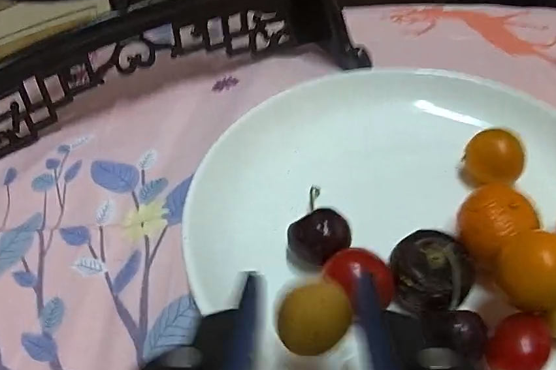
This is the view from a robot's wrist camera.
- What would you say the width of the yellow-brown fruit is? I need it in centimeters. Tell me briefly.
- I'd put it at 2.4 cm.
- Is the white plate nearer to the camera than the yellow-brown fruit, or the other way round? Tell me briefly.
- That would be the yellow-brown fruit.
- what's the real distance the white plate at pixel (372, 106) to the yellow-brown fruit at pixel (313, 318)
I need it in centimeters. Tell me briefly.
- approx 19.9 cm
